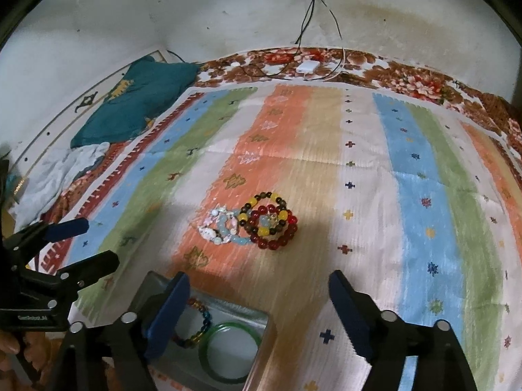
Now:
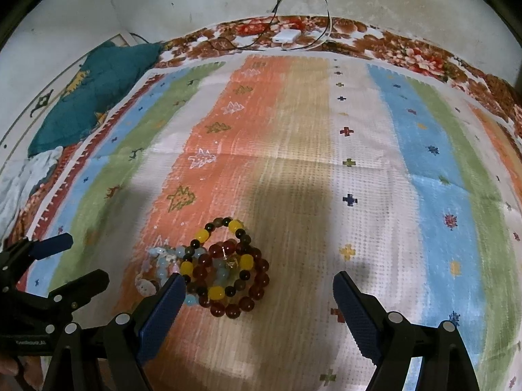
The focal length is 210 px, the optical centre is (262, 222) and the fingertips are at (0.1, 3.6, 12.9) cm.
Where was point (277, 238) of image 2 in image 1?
[302, 205]
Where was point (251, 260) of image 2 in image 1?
[286, 215]
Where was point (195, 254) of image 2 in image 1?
[248, 211]
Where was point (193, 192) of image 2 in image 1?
[244, 177]
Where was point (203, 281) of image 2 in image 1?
[254, 225]
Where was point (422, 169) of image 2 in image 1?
[404, 168]
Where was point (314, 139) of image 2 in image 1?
[327, 148]
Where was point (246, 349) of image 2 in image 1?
[281, 270]
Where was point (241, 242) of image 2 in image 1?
[279, 205]
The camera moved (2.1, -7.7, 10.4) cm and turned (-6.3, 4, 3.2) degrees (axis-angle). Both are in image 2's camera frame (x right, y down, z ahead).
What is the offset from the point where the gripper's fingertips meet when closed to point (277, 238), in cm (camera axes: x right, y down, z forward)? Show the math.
Same point in image 1: (302, 205)
Lens distortion: small
Corrected for the turn = (302, 205) rotated by (6.3, -4, -3.2) degrees = (286, 180)
Parallax in y = 180 - 238 = -58 px
Pixels from centre = 180 - 222 = -42 px
Depth = (focal length · move down - pixels from centre · move ahead) / parallax = (210 · (-7.7) - (-42) · 10.4) / (-58) = (-1617 - (-436.8)) / (-58) = -1180.2 / (-58) = 20.3 cm
Right of the camera = (x - centre x) · depth / focal length = (277 - 262) · 20.3 / 210 = 1.4 cm
Down from the camera = (y - centre y) · depth / focal length = (238 - 222) · 20.3 / 210 = 1.5 cm
From the fingertips = (right, down, depth) - fingertips = (1.4, 1.5, 20.3) - (0.1, 3.6, 12.9) = (1.3, -2.1, 7.4) cm
Between the fingers? no
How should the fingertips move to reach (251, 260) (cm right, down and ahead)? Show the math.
Same point in image 1: (286, 215)
Lens distortion: small
Corrected for the turn = (286, 215) rotated by (6.3, -4, -3.2) degrees = (270, 191)
Parallax in y = 191 - 260 = -69 px
Pixels from centre = 191 - 222 = -31 px
Depth = (focal length · move down - pixels from centre · move ahead) / parallax = (210 · (-7.7) - (-31) · 10.4) / (-69) = (-1617 - (-322.4)) / (-69) = -1294.6 / (-69) = 18.8 cm
Right of the camera = (x - centre x) · depth / focal length = (251 - 262) · 18.8 / 210 = -1.0 cm
Down from the camera = (y - centre y) · depth / focal length = (260 - 222) · 18.8 / 210 = 3.4 cm
From the fingertips = (right, down, depth) - fingertips = (-1.0, 3.4, 18.8) - (0.1, 3.6, 12.9) = (-1.1, -0.2, 5.9) cm
Between the fingers? no
